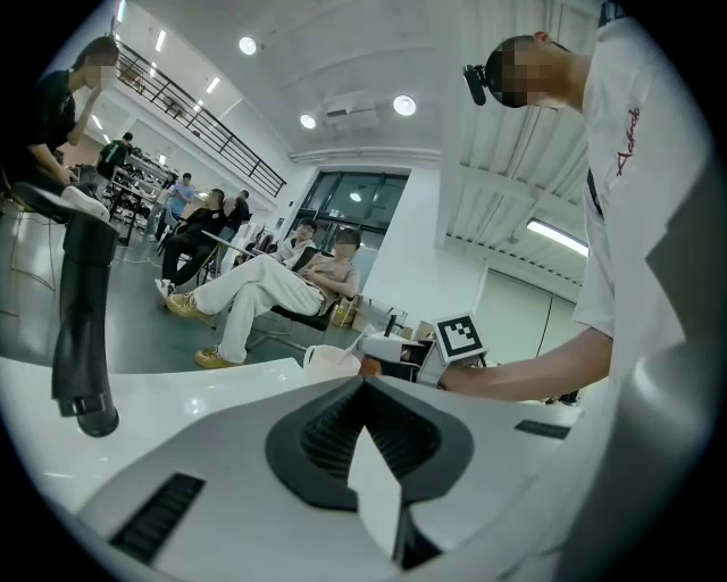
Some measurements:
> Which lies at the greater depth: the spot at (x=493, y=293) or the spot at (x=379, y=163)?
The spot at (x=379, y=163)
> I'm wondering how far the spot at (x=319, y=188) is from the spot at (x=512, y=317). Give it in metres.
6.64 m
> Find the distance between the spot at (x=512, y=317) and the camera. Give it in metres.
2.78 m
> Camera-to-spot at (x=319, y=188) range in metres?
5.42 m
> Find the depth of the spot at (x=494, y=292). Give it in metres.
2.99 m
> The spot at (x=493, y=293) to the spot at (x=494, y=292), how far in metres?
0.03 m
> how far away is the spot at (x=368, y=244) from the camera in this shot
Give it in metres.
4.36 m
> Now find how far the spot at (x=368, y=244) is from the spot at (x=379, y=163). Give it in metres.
2.47 m
